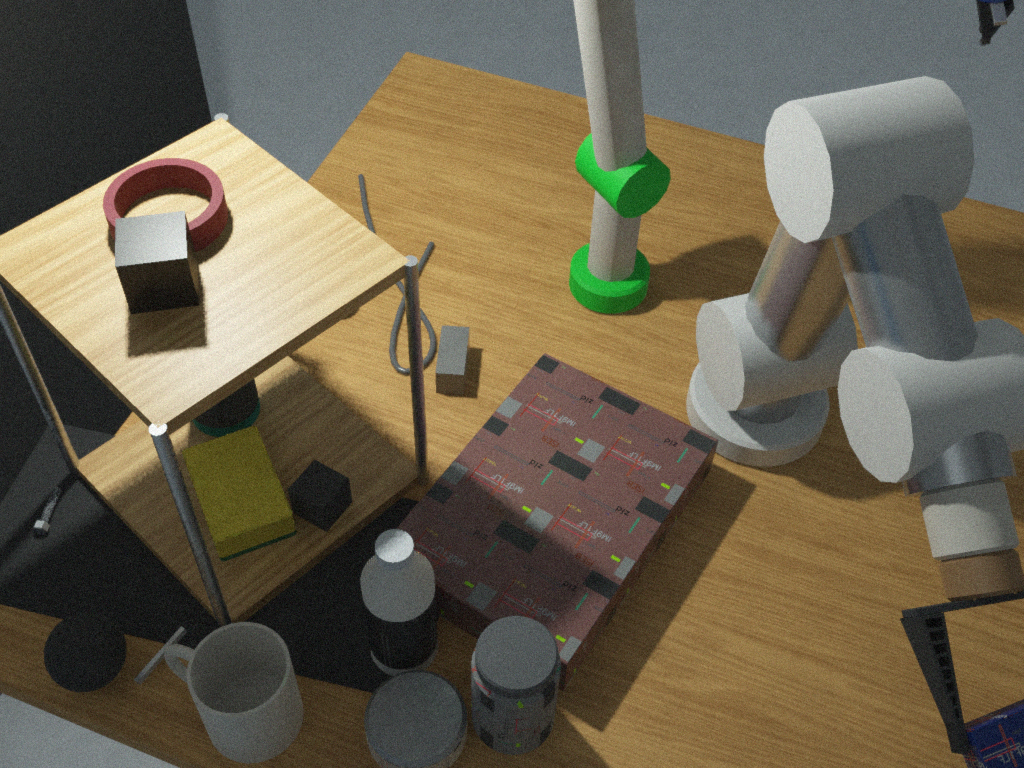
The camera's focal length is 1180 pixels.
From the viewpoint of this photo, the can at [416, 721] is 0.974 meters away.
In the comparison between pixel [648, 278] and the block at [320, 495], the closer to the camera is the block at [320, 495].
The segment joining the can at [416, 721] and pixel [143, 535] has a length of 0.325 meters.
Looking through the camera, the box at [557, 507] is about 1.088 meters away.
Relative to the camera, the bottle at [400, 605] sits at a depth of 0.941 meters.
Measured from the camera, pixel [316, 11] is 2.957 meters away.
